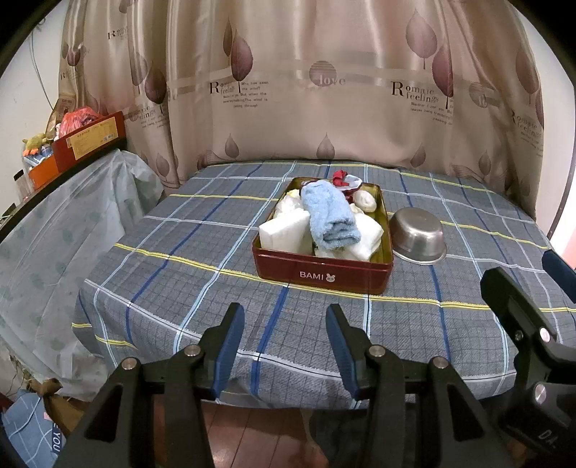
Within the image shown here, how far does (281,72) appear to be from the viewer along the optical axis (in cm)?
43.4

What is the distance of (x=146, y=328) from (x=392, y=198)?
1.728 ft

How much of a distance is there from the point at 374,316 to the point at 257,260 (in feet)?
0.521

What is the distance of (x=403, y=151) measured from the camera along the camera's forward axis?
51.6cm

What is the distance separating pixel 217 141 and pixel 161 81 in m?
0.302

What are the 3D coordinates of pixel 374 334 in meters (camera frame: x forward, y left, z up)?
(0.215, -0.099, -0.094)

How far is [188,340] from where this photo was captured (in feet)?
0.734

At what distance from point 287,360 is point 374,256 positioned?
18.4cm

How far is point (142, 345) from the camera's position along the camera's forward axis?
246mm

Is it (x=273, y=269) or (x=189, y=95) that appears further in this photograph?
(x=189, y=95)

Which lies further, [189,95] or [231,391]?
[189,95]

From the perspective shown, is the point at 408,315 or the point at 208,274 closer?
the point at 408,315

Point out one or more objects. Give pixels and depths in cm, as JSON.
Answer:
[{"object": "red tin", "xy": [322, 269], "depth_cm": 25.5}, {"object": "steel bowl", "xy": [418, 235], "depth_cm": 29.2}, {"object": "rolled blue towel", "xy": [330, 217], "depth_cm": 25.0}]

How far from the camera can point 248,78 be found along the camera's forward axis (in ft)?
1.463

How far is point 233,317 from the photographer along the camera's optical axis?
0.098 m

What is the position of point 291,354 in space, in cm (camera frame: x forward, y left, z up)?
(20.7, -0.7, -10.8)

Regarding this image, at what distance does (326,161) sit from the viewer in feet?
1.990

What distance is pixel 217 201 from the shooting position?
48.4 cm
